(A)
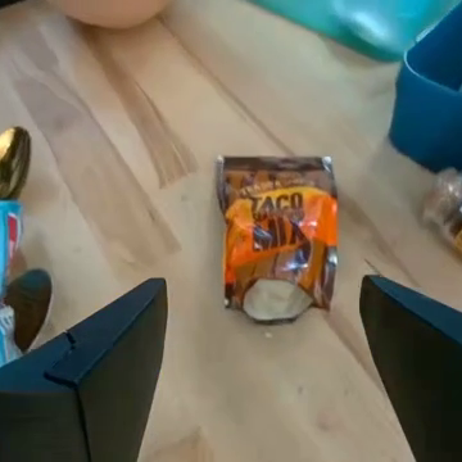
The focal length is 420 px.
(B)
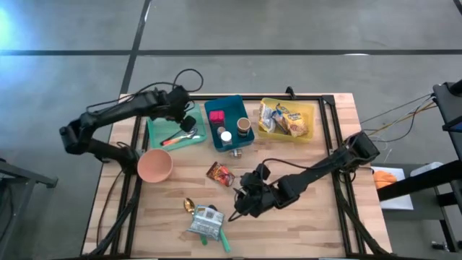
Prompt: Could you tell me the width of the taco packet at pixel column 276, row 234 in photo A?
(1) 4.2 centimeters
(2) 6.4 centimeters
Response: (2)

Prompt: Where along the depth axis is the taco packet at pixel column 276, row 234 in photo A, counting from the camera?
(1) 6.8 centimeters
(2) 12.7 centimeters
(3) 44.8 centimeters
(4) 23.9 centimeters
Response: (4)

